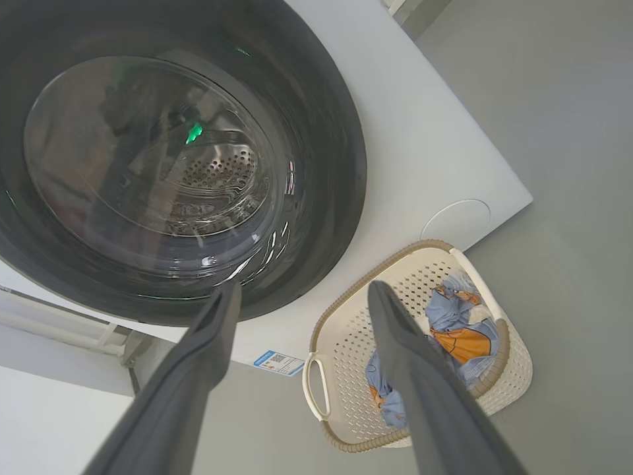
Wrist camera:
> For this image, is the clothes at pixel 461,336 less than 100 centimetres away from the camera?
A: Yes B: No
A
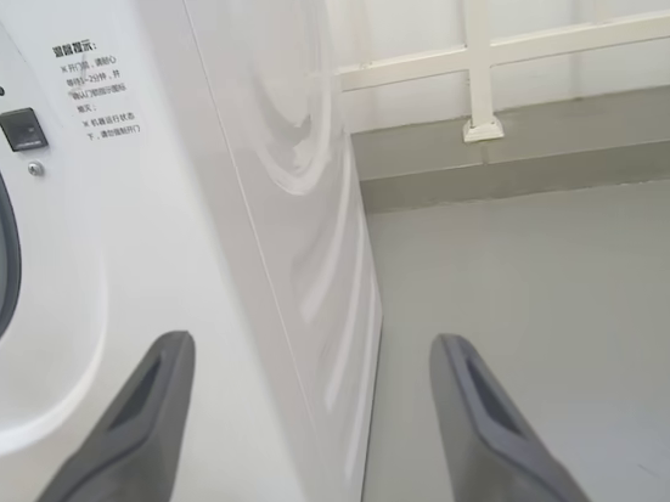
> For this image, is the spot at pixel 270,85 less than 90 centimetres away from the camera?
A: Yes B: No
A
